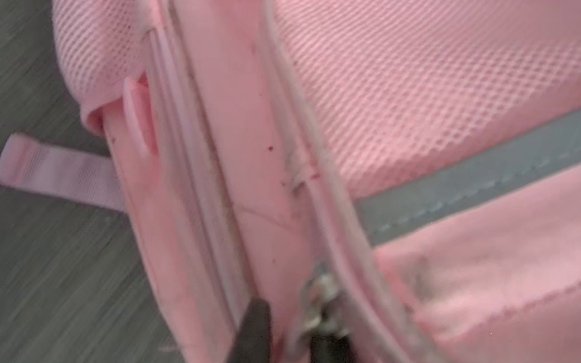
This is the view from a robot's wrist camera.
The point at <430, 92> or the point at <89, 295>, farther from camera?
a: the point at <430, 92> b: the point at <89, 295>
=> b
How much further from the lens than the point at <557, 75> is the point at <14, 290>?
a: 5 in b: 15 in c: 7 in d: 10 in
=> a
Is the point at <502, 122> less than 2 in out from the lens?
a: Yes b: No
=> b
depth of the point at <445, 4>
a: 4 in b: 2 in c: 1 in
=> a
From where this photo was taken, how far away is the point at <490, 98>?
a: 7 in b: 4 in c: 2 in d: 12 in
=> b
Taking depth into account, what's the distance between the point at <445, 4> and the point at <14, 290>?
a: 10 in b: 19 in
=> a
